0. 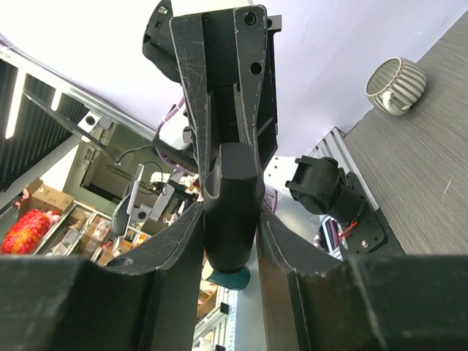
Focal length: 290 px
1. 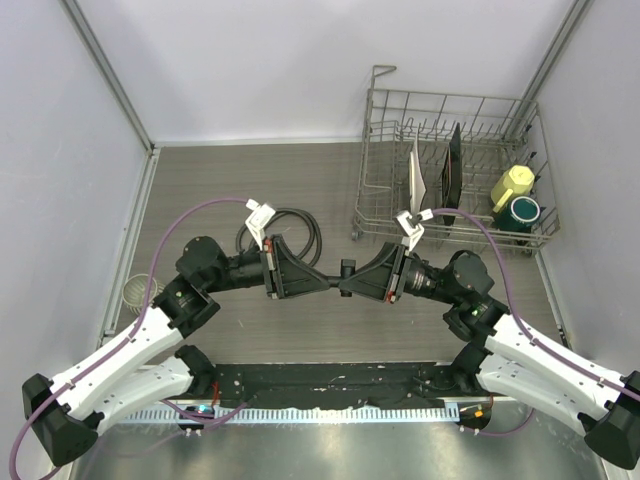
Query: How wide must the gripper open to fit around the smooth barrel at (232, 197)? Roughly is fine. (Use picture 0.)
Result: 22 mm
